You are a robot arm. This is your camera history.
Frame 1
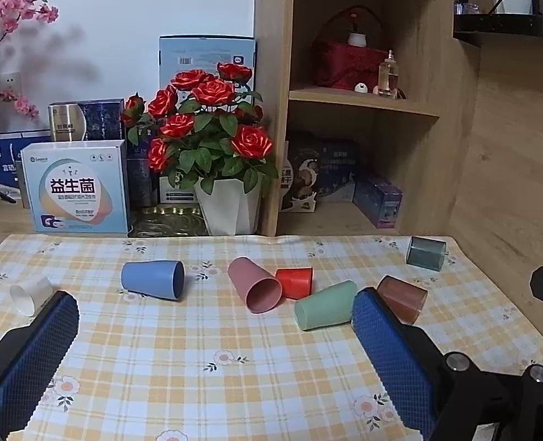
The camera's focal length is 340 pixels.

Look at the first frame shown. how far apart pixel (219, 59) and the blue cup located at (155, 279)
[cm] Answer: 63.3 centimeters
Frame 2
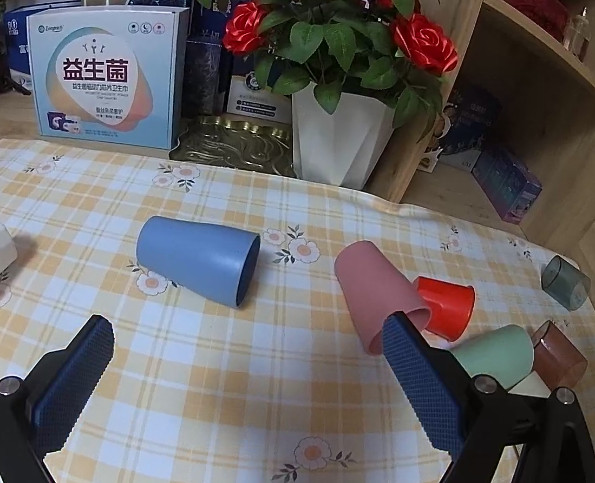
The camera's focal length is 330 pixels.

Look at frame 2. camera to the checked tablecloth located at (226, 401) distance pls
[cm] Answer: 24.8 centimeters
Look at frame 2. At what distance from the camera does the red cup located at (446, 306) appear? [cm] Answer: 32.1 centimeters
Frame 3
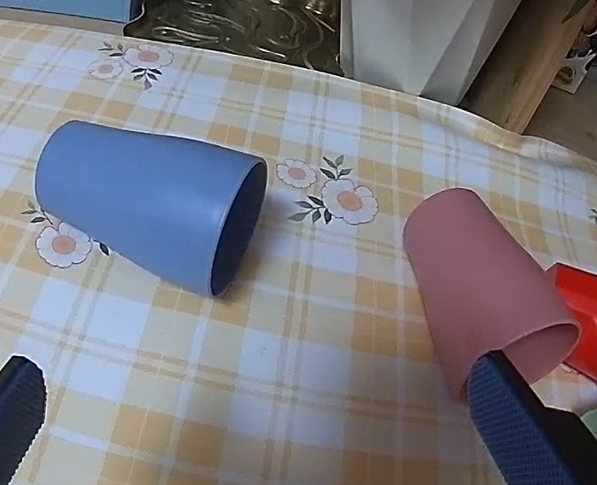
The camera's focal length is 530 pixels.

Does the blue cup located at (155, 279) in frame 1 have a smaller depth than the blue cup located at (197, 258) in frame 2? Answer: nope
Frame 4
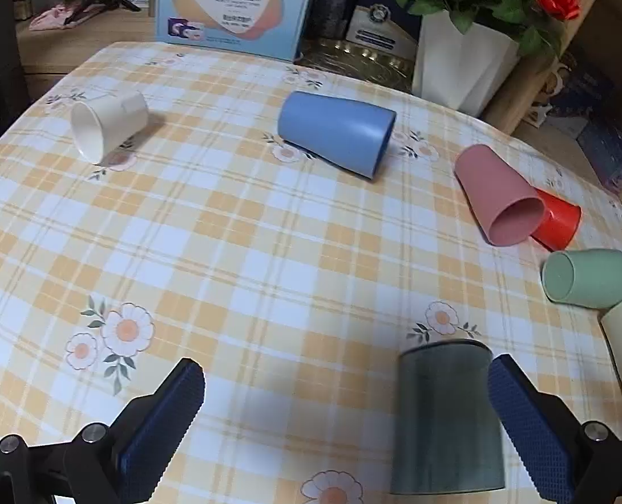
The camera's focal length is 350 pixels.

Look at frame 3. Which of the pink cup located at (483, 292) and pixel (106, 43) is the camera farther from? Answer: pixel (106, 43)
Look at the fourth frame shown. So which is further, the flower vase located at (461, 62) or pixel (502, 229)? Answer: the flower vase located at (461, 62)
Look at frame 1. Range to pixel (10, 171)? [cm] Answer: 85.6 centimeters
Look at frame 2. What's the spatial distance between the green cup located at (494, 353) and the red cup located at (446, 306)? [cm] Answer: 7.5 centimeters
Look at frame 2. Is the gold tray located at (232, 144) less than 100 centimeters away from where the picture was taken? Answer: yep
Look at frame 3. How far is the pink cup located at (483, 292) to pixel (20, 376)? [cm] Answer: 20.4 centimeters
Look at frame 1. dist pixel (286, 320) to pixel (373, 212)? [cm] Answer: 55.2 centimeters
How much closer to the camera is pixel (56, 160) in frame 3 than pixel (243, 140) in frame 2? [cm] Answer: 35.7 centimeters
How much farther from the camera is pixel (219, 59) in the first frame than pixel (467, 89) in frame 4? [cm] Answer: 41.9 centimeters
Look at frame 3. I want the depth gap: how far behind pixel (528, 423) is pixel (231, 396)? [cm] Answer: 14.9 centimeters
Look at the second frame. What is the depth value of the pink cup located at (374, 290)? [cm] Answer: 30.4 centimeters
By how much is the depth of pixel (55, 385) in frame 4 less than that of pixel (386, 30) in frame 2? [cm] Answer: 11.7 centimeters
